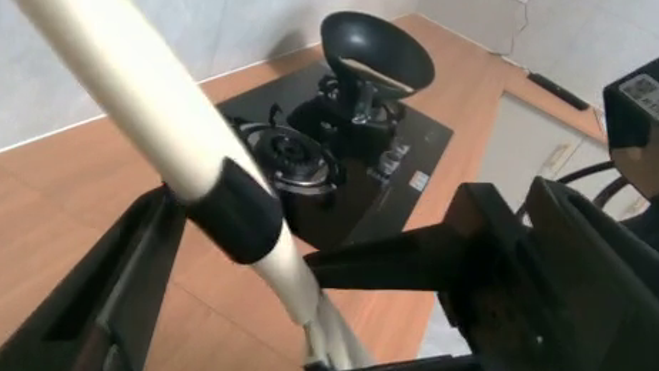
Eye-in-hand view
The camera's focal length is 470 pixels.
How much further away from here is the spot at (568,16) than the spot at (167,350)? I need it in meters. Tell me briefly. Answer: 1.265 m behind.
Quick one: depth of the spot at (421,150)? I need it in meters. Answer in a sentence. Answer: It's about 1.019 m away.
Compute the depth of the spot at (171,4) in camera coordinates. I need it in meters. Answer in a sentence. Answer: The camera is 0.620 m from the spot at (171,4).
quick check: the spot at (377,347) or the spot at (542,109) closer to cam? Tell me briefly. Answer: The spot at (377,347), I think.
